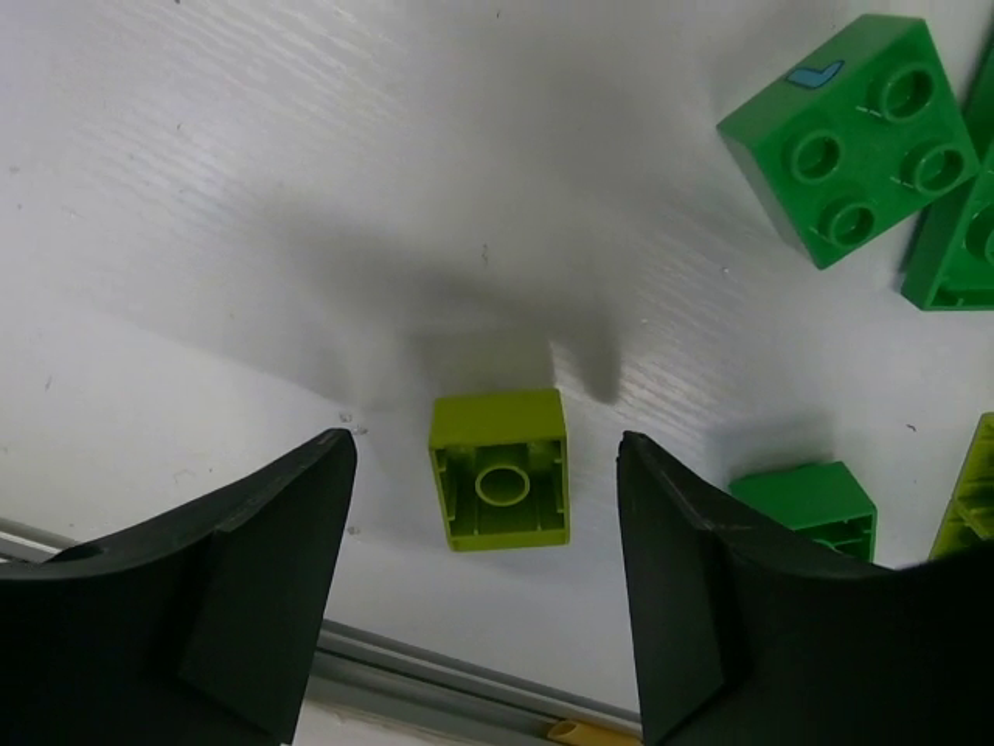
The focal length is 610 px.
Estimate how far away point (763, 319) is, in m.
0.147
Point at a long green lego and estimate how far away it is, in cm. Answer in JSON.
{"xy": [968, 521], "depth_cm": 17.7}
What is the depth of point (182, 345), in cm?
15.1
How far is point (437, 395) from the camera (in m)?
0.159
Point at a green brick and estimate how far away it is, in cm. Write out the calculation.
Pixel: (844, 154)
Endpoints: (808, 56), (906, 216)
Apparent span = sqrt((906 - 808)^2 + (216 - 56)^2) = 188 px
True span ≈ 3.5 cm
Depth = focal length * true span / apparent span = 610 * 3.5 / 188 = 11.4 cm
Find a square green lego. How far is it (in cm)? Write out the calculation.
Pixel: (494, 443)
Endpoints: (494, 393), (504, 547)
Apparent span = sqrt((504 - 494)^2 + (547 - 393)^2) = 154 px
True span ≈ 3.9 cm
Depth = focal length * true span / apparent span = 610 * 3.9 / 154 = 15.4 cm
